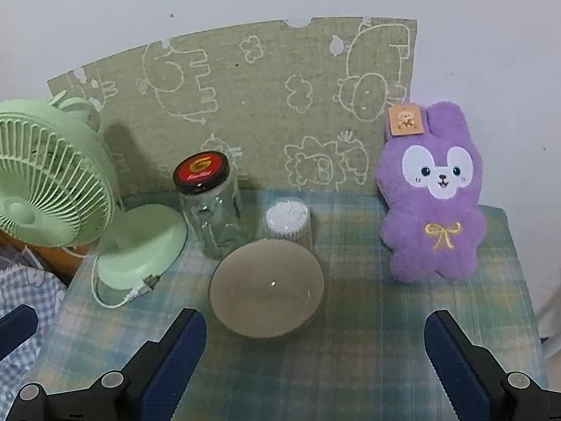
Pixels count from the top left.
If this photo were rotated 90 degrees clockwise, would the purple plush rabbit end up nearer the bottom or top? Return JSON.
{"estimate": "bottom"}
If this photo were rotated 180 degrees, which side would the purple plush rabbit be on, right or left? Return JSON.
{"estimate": "left"}
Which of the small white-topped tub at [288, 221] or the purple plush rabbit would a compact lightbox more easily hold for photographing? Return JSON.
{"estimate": "the small white-topped tub"}
